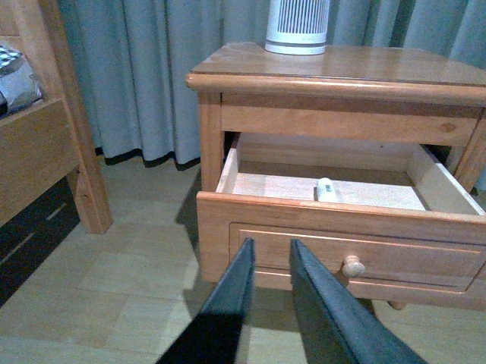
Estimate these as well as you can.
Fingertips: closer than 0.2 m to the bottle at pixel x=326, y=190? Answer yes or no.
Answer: No.
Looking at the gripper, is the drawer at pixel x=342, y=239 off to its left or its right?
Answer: From what I can see, right.
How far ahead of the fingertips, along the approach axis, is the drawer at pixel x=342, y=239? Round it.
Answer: Approx. 0.19 m.
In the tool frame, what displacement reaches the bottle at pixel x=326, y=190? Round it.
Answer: It's 0.13 m right, 0.18 m down and 0.34 m forward in the gripper's frame.
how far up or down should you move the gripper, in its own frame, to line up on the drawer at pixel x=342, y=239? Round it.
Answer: Go 0.15 m down.
